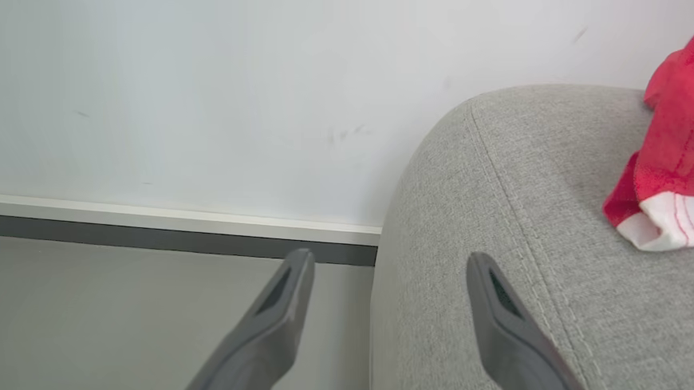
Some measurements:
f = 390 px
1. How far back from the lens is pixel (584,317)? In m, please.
0.112 meters from the camera.
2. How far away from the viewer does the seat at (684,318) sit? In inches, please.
Maybe 3.9 inches.
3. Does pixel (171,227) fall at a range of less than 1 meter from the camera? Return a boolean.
true
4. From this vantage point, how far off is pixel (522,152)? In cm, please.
About 18.7 centimeters.
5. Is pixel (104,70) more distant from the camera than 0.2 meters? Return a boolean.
true
